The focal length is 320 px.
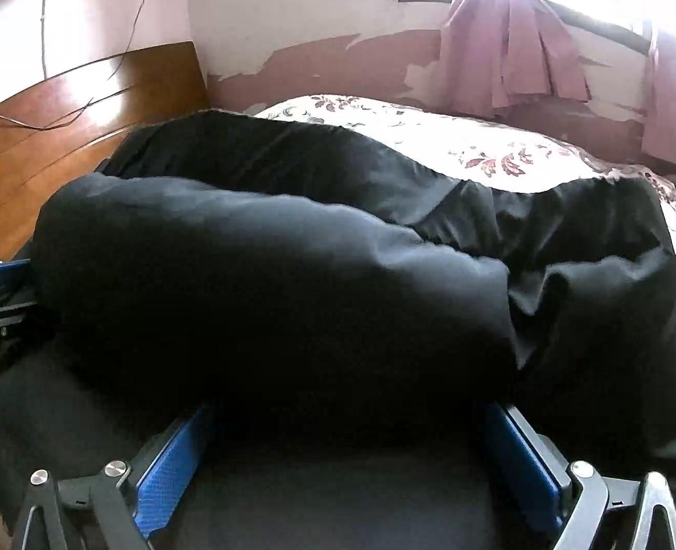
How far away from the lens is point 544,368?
88mm

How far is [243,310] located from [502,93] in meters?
0.986

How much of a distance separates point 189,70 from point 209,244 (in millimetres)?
1449

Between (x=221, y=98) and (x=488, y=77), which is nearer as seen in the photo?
(x=488, y=77)

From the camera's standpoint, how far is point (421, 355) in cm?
9.0

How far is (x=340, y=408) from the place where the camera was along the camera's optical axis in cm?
9.6

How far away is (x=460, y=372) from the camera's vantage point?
0.091m

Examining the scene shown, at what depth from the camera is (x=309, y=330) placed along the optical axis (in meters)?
0.092

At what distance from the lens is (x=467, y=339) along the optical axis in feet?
0.288

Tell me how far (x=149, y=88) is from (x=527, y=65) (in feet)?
4.236

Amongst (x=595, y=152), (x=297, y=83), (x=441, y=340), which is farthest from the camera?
(x=297, y=83)

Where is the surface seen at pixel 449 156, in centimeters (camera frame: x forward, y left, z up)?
(38.8, -14.8, 16.4)

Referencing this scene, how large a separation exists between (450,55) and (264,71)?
0.706 meters

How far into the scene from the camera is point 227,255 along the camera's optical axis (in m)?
0.091

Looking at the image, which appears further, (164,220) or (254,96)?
(254,96)

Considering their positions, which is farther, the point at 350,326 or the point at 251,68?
the point at 251,68

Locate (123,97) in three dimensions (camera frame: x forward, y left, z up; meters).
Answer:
(0.806, 0.769, 0.664)

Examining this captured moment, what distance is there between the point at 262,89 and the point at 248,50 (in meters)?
0.194

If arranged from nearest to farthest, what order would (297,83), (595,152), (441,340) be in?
(441,340)
(595,152)
(297,83)

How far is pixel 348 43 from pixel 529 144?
0.861 metres

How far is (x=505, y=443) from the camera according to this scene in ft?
0.259

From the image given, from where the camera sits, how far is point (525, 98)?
71.3 cm

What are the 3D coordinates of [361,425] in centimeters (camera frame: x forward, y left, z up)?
(9.8, -0.8, -5.1)
